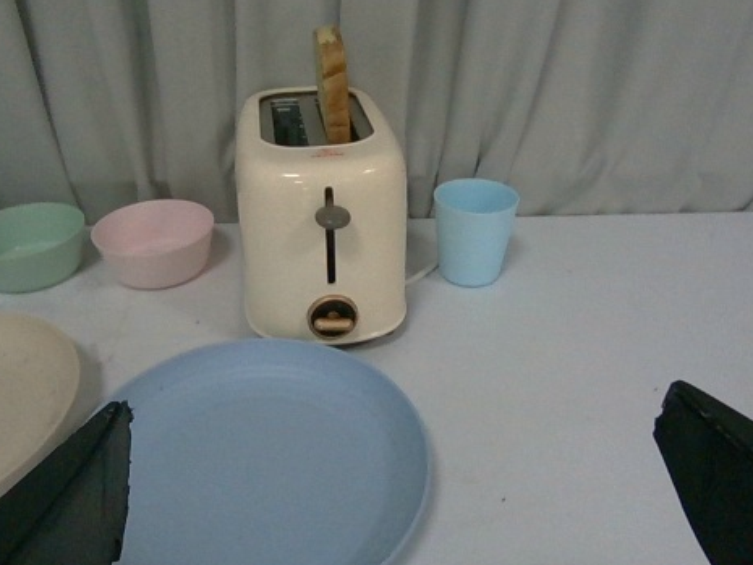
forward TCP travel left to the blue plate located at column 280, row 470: 223 mm
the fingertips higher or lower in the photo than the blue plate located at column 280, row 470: higher
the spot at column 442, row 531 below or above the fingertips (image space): below
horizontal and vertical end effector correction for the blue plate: 32 mm to the left / 264 mm down
